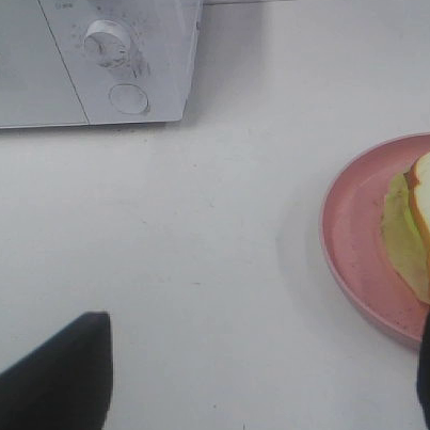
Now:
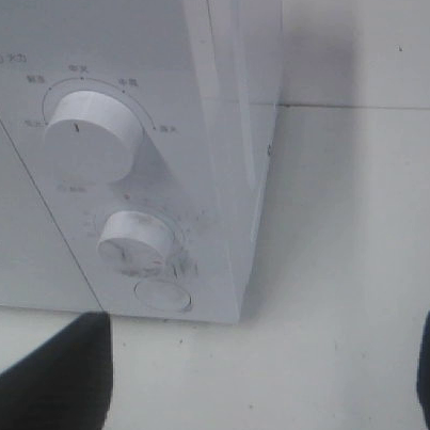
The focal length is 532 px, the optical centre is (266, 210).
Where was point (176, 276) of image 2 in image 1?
[136, 78]
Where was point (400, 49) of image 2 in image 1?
out of view
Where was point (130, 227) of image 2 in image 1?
[103, 27]
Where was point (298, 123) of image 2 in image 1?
[219, 13]
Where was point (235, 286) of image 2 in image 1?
[176, 85]
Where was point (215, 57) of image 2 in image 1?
out of view
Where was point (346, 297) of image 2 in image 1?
[256, 107]
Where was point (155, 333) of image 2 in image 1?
[126, 138]
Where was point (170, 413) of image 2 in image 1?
[141, 175]
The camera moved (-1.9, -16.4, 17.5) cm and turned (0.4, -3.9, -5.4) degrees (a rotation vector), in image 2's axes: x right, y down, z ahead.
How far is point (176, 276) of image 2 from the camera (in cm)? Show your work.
Same point in image 1: (136, 78)
Lens distortion: small
With the camera's turn undone = (136, 78) rotated by (-0.4, 3.9, 5.4) degrees = (186, 74)
Shift in y = 74 - 276 = -202 px
Pixels from centre = 74 - 210 = -136 px
Depth = (focal length * move down - pixels from centre * move ahead) / shift = (532 * (-16.4) - (-136) * 17.5) / (-202) = (-8724.8 - (-2380)) / (-202) = -6344.8 / (-202) = 31.4 cm
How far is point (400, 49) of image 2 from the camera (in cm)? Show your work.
Same point in image 1: out of view, so can't triangulate
Depth ≈ 57.6 cm
